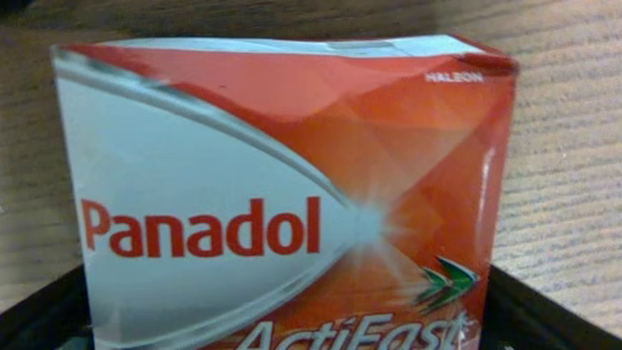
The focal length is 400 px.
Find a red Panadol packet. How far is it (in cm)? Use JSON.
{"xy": [287, 162], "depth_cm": 5.8}
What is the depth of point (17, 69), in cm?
8.8
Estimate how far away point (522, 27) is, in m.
0.090
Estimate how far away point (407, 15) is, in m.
0.089
